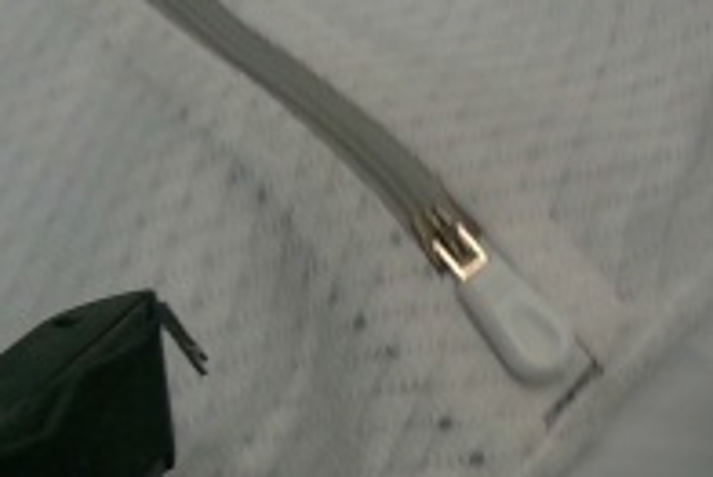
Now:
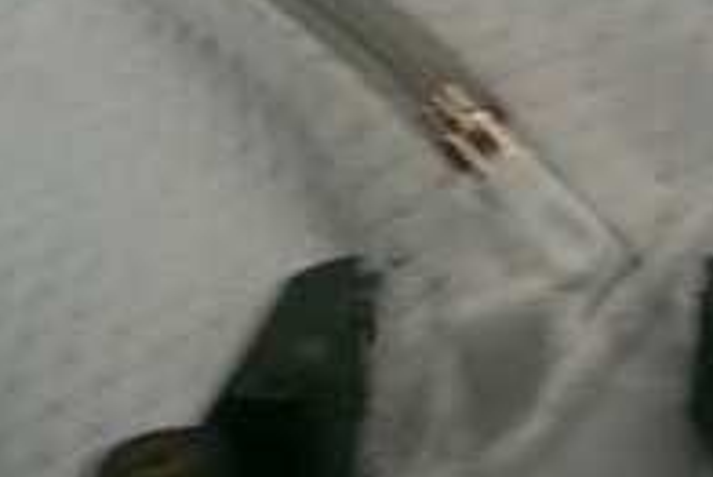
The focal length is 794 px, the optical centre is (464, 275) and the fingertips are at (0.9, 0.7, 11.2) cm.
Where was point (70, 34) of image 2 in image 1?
[91, 119]
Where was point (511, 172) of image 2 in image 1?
[484, 277]
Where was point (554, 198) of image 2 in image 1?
[525, 302]
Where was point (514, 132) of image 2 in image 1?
[488, 245]
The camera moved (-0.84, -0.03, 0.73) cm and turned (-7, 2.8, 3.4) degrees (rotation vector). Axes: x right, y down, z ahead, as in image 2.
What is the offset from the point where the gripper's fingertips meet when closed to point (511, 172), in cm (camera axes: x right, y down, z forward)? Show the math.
In image 1: (484, 277)
Lens distortion: small
Without the rotation = (484, 277) rotated by (7, -2.8, -3.4) degrees = (442, 180)
Disparity in x = 442 - 511 = -69 px
Pixels from centre = 442 - 464 = -22 px
Depth = (focal length * move right - pixels from centre * move ahead) / disparity = (794 * (-0.84) - (-22) * 0.73) / (-69) = (-666.96 - (-16.06)) / (-69) = -650.9 / (-69) = 9.4 cm
Right of the camera = (x - centre x) * depth / focal length = (511 - 464) * 9.4 / 794 = 0.6 cm
Down from the camera = (y - centre y) * depth / focal length = (172 - 275) * 9.4 / 794 = -1.2 cm
From the fingertips = (right, down, depth) - fingertips = (0.6, -1.2, 9.4) - (0.9, 0.7, 11.2) = (-0.3, -1.9, -1.8) cm
If I closed now, would that point be between the fingertips? no
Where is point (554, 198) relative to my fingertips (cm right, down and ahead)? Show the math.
In image 1: (525, 302)
Lens distortion: small
Without the rotation = (525, 302) rotated by (7, -2.8, -3.4) degrees = (485, 202)
Disparity in x = 485 - 554 = -69 px
Pixels from centre = 485 - 464 = 21 px
Depth = (focal length * move right - pixels from centre * move ahead) / disparity = (794 * (-0.84) - 21 * 0.73) / (-69) = (-666.96 - 15.33) / (-69) = -682.29 / (-69) = 9.9 cm
Right of the camera = (x - centre x) * depth / focal length = (554 - 464) * 9.9 / 794 = 1.1 cm
Down from the camera = (y - centre y) * depth / focal length = (198 - 275) * 9.9 / 794 = -1.0 cm
From the fingertips = (right, down, depth) - fingertips = (1.1, -1.0, 9.9) - (0.9, 0.7, 11.2) = (0.2, -1.7, -1.3) cm
If I closed now, would that point be between the fingertips? no
